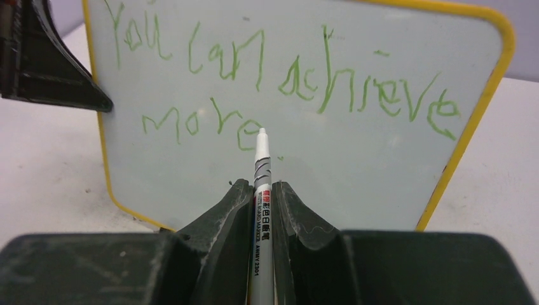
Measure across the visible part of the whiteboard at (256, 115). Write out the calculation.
Real size ≈ 35.8 cm
Opposite edges: (98, 115), (481, 115)
Apparent size = 481 - 98 = 383 px
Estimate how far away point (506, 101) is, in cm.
47.7
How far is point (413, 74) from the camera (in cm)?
18.2
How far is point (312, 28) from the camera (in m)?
0.195
